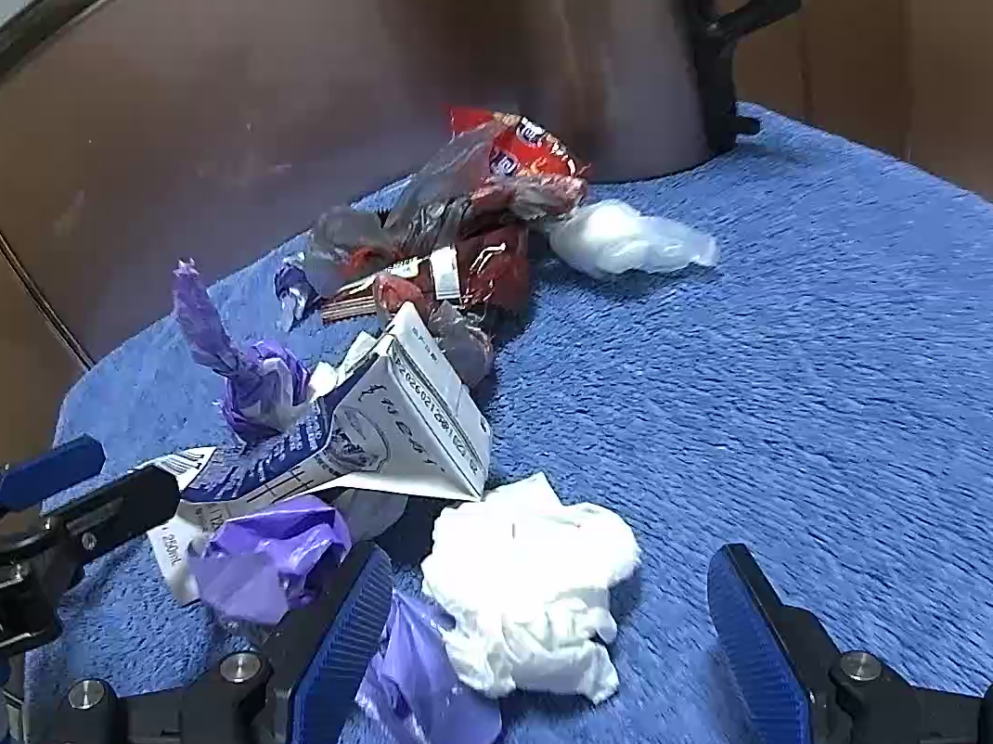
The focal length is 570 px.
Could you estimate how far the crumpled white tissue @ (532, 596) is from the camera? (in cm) 13.4 centimetres.
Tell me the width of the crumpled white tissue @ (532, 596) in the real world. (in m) 0.051 metres.
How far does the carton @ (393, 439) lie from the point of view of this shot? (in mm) 158 millimetres.
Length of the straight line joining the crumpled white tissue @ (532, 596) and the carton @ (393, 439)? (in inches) 2.4 inches.
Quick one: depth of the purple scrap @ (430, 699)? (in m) 0.130 metres.
